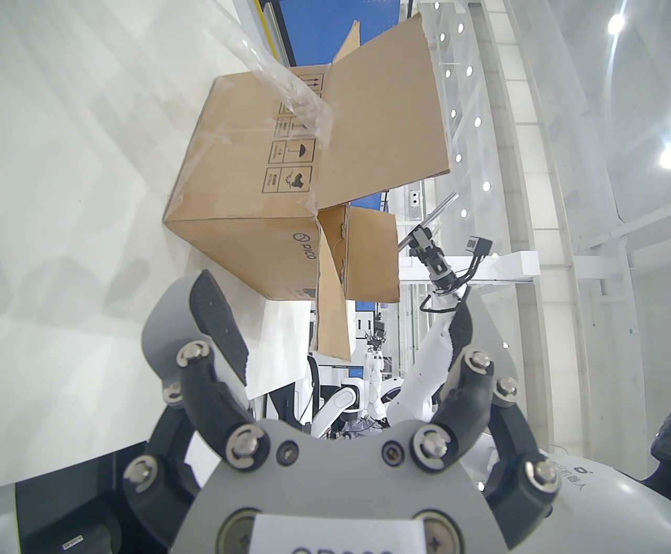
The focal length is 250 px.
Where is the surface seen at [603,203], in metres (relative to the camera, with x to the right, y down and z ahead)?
(6.458, -1.799, 5.694)

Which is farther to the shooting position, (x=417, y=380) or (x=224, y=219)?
(x=417, y=380)

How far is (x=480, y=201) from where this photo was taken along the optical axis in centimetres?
844.9

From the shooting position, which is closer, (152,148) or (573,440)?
(152,148)

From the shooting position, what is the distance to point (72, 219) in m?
0.170

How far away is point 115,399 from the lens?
0.199 m

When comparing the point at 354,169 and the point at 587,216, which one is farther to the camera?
the point at 587,216

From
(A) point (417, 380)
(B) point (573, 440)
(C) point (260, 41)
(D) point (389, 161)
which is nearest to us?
(D) point (389, 161)

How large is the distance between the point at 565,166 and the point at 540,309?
13.185ft

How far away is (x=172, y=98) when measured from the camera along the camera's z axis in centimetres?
26.2

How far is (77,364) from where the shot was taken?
0.171 meters

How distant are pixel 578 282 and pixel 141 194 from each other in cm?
918.7

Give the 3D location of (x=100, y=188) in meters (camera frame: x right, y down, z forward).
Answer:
(-0.195, -0.071, 0.190)

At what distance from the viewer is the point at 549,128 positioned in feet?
21.948

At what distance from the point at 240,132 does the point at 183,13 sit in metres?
0.154

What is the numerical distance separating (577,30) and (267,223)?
380.72 inches

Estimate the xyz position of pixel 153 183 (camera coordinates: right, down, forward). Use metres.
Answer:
(-0.188, -0.093, 0.242)

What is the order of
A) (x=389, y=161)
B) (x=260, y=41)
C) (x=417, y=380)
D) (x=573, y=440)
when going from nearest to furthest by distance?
(x=389, y=161) < (x=417, y=380) < (x=260, y=41) < (x=573, y=440)

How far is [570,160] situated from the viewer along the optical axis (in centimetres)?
630.5

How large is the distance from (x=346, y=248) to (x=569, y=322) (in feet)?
27.932

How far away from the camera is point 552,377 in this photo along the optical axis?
6268 millimetres

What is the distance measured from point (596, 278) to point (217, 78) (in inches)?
367.33

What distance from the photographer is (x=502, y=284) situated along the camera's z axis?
25.067 ft
